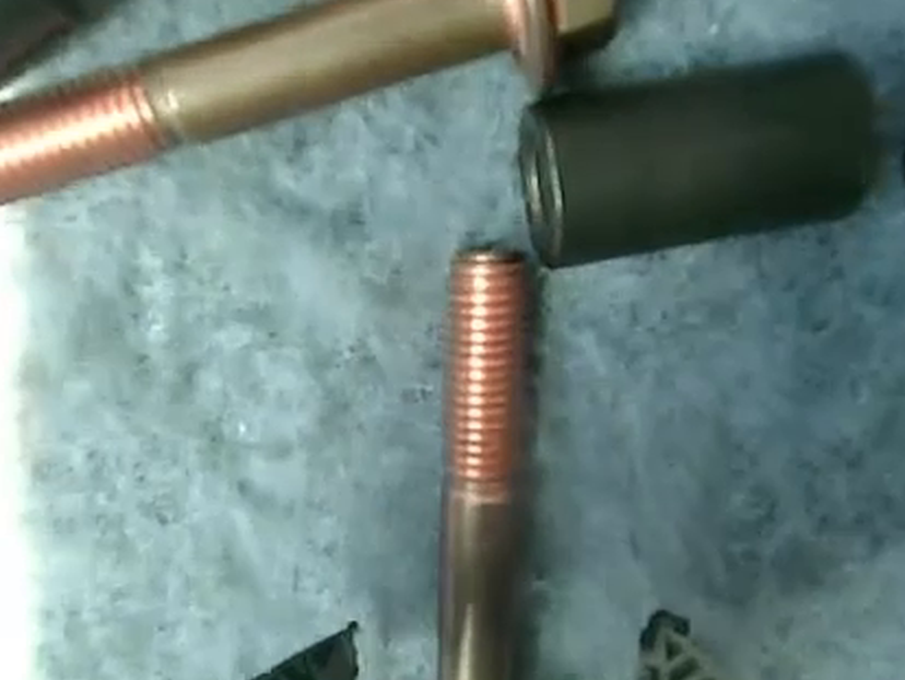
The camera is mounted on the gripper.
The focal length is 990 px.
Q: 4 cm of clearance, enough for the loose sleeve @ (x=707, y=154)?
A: yes
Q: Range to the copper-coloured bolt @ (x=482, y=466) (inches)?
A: About 4.9 in from the camera.
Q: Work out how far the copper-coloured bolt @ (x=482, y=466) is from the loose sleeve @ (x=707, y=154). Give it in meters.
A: Just about 0.045 m.
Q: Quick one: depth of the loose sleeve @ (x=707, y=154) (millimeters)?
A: The loose sleeve @ (x=707, y=154) sits about 100 mm away.
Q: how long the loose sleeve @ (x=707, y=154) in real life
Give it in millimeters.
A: 36 mm or so.
